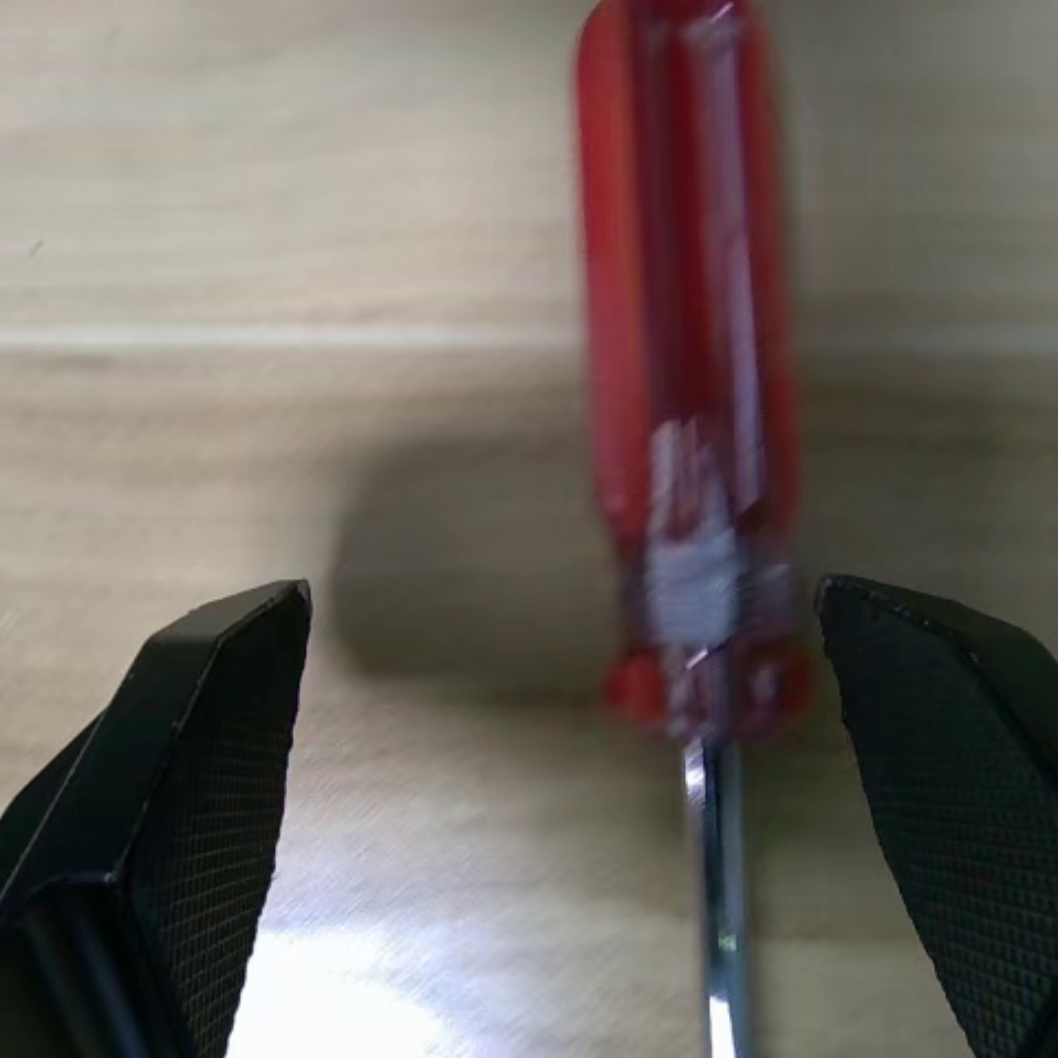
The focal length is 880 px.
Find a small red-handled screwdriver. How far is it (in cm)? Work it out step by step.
Pixel: (679, 177)
Edge pixels: (611, 531), (791, 520)
Apparent size = √((791 - 611)² + (531 - 520)²) = 180 px
Actual size ≈ 2.0 cm
Distance = focal length · actual size / apparent size = 880 · 2.0 / 180 = 9.8 cm
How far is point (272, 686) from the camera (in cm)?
8.7
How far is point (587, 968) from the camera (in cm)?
10.2
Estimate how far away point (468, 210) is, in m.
0.113
